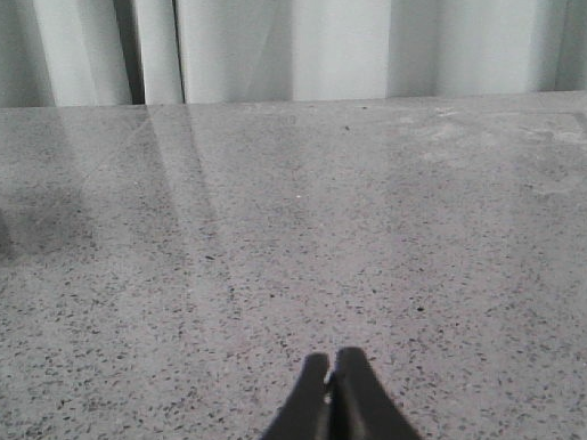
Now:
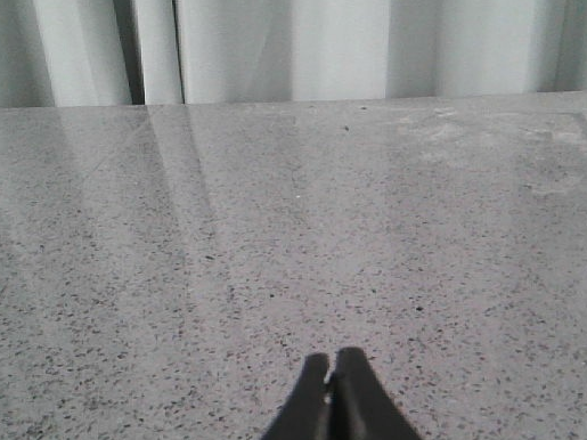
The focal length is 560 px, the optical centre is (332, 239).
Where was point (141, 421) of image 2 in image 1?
[141, 422]
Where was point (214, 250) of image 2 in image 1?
[215, 250]
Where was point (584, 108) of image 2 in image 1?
[585, 108]
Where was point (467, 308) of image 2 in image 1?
[468, 308]
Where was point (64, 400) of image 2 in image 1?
[63, 401]
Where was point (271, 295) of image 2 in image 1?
[272, 296]
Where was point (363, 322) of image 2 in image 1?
[363, 322]
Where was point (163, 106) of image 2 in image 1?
[163, 106]
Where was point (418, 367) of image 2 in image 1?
[419, 368]
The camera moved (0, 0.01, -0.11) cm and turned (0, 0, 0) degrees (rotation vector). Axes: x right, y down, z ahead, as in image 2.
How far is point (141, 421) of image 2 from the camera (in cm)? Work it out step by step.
Same point in image 1: (141, 422)
Lens distortion: small
Corrected for the turn = (141, 422) rotated by (0, 0, 0) degrees = (141, 422)
Shift in y = 422 − 421 = 1 px, too small to triangulate
Estimated depth ≈ 21.3 cm
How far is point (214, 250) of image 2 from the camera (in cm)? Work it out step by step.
Same point in image 1: (215, 250)
Lens distortion: small
Corrected for the turn = (215, 250) rotated by (0, 0, 0) degrees = (215, 250)
Shift in x = 215 − 214 = 1 px, too small to triangulate
Estimated depth ≈ 33.2 cm
